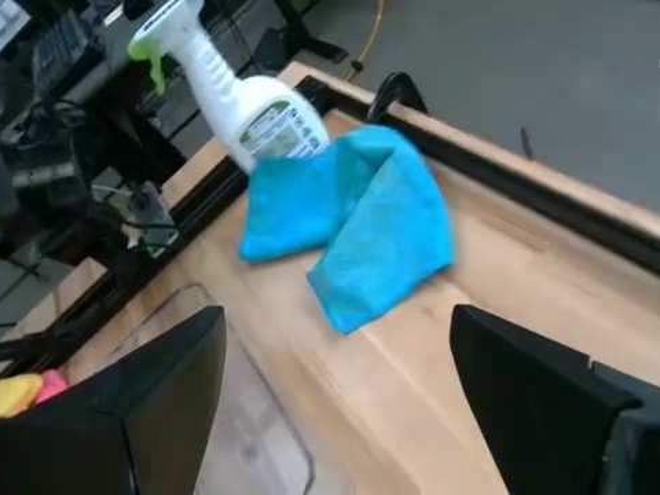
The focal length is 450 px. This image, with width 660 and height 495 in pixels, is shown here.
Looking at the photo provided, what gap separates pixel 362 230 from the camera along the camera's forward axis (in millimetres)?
439

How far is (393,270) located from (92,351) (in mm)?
448

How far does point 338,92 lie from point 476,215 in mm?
310

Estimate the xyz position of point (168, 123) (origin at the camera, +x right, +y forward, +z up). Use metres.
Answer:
(-0.977, 2.642, 0.751)

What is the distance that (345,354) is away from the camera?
420 millimetres

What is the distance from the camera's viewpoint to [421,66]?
2006 mm

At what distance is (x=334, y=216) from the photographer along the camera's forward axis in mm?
503

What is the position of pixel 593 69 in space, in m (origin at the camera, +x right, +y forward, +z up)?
(0.878, 1.545, 0.596)

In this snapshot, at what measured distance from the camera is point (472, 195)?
1.475 feet

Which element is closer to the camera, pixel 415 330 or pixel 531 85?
pixel 415 330

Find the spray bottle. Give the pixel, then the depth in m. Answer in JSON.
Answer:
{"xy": [233, 95], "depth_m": 0.477}

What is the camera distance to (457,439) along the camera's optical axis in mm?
337

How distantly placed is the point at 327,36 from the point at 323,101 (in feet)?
7.14

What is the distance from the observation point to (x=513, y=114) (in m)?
1.60

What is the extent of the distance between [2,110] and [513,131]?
150.7cm

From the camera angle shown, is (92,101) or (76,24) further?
(76,24)

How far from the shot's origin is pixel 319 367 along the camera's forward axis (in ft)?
1.39

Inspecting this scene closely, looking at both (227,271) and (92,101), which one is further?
(92,101)
